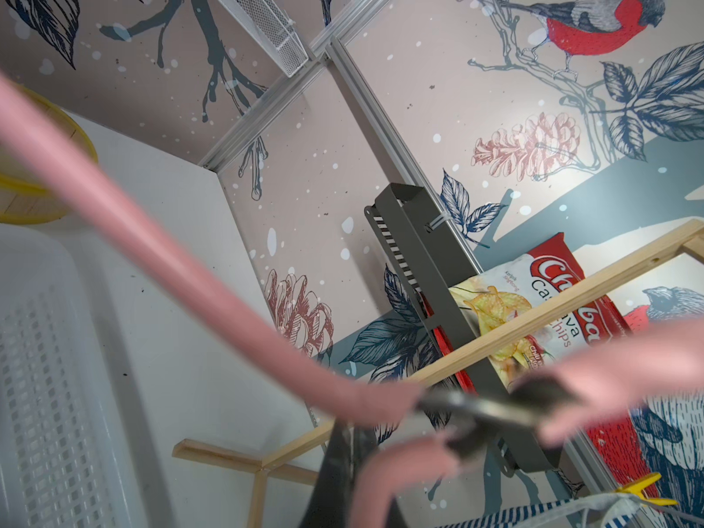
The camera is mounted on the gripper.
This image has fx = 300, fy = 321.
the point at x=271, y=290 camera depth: 71.9 cm
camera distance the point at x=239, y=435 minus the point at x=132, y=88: -11.5 cm
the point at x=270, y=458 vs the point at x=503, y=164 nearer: The point at x=270, y=458
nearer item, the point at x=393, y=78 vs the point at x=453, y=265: The point at x=453, y=265
